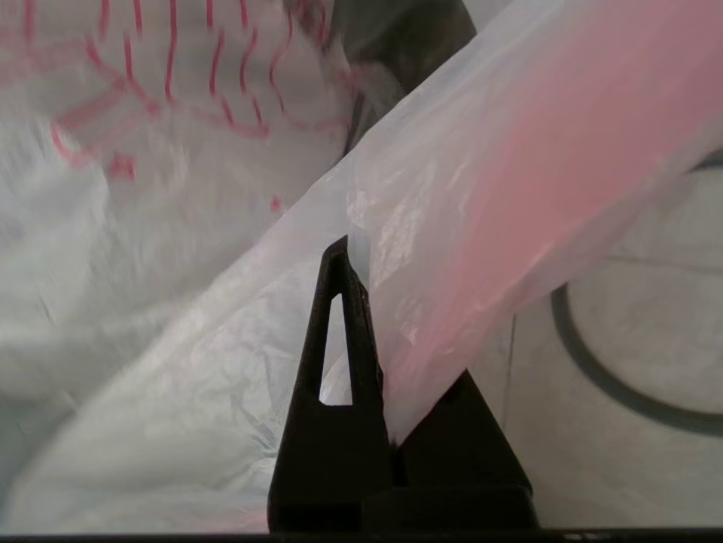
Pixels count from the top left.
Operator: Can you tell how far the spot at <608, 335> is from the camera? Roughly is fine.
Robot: ~479 millimeters.
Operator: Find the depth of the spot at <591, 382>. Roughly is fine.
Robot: ~502 millimeters.
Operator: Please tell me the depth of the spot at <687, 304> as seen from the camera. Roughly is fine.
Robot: ~438 millimeters.
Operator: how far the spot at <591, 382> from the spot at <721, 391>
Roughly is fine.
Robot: ~104 millimeters.
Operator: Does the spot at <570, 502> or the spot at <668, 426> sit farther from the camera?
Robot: The spot at <570, 502>.
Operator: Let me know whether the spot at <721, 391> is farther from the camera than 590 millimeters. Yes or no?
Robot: No.
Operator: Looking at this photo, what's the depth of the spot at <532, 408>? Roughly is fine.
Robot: ~544 millimeters.
